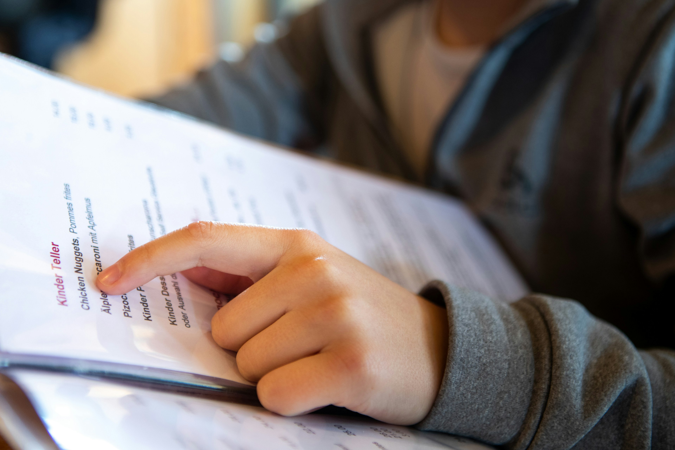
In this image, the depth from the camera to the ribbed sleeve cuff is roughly 0.253 metres.
